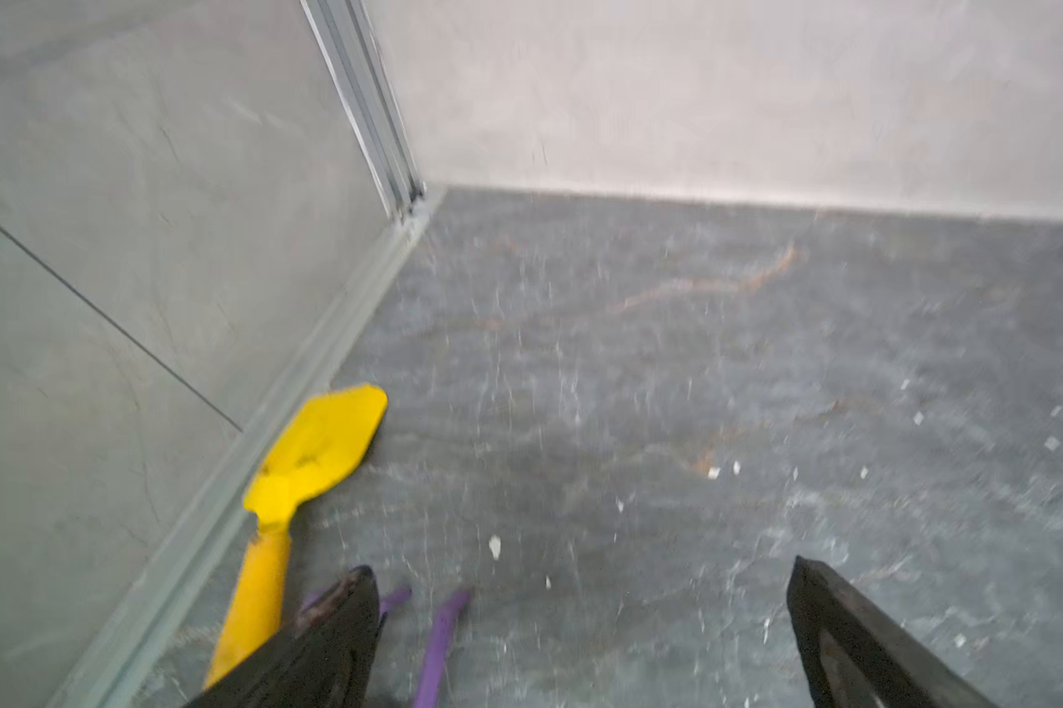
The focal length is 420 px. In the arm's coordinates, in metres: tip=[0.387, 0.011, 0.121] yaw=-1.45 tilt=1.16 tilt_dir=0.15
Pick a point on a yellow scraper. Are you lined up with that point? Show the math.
Yellow scraper: at (319, 443)
Spot straight below the gripper: (600, 666)
Gap right in the picture ≈ -0.160 m
Gap up in the picture ≈ 0.100 m
Picture right, in the arm's axes = (cos(yaw), sin(yaw)) = (cos(-1.45), sin(-1.45)) = (0.121, -0.993)
Picture up, in the arm's axes = (-sin(yaw), cos(yaw)) = (0.993, 0.121)
Move = gap right × picture right + gap up × picture up = -0.160 × (0.121, -0.993) + 0.100 × (0.993, 0.121) = (0.080, 0.171) m
Target = tip + move = (0.387, 0.011) + (0.080, 0.171) = (0.467, 0.182) m
Length of the move = √(0.080² + 0.171²) = 0.189 m
Lined up (within 0.02 m)? 0.189 ≥ 0.02, so no
